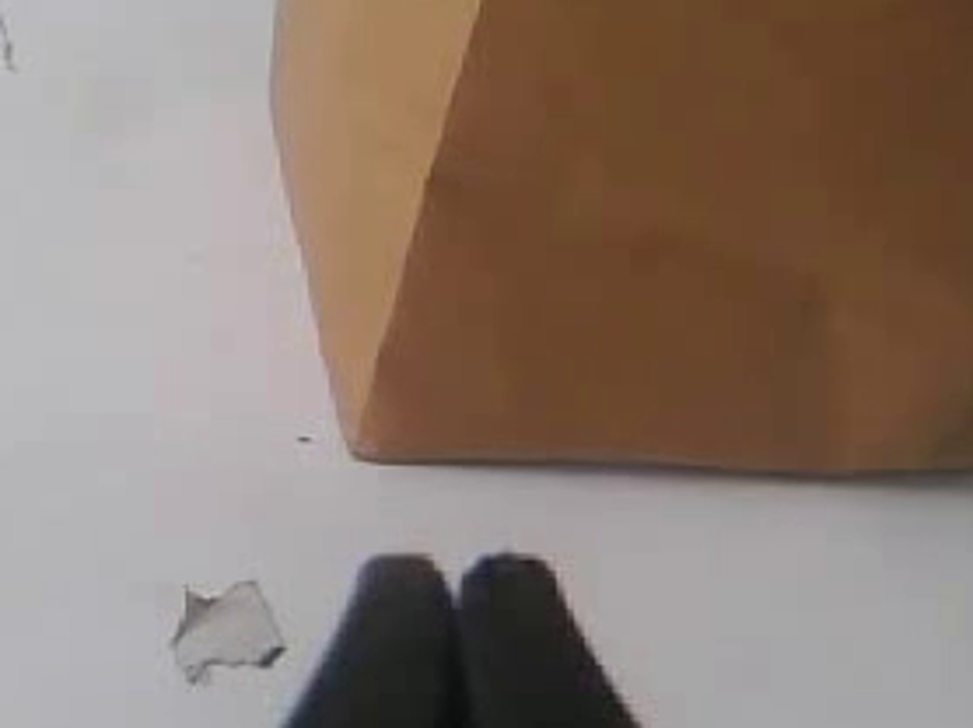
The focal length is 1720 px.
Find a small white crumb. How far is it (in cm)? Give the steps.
Position in the image: (229, 628)
Edge pixels: (172, 642), (274, 618)
Size in the image = sqrt((274 - 172)^2 + (642 - 618)^2) = 105 px
Actual size ≈ 2.0 cm
Distance from the camera = focal length * actual size / size in the image = 1720 * 2.0 / 105 = 32.8 cm
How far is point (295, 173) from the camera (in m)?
0.446
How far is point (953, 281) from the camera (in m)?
0.361
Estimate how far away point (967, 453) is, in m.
0.399
